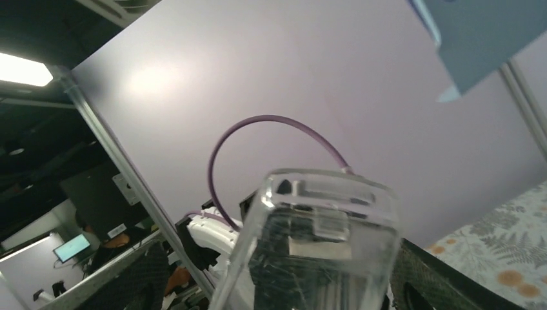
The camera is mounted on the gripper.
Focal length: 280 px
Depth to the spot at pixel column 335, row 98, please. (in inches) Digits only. 29.5
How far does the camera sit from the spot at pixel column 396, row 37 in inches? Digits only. 28.5
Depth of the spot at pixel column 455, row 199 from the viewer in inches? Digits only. 30.2
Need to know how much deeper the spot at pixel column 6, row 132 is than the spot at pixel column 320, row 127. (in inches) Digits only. 83.7
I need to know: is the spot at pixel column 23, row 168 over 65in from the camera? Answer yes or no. yes
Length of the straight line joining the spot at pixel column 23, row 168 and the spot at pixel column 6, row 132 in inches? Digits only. 22.6
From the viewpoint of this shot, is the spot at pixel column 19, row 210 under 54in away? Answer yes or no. no
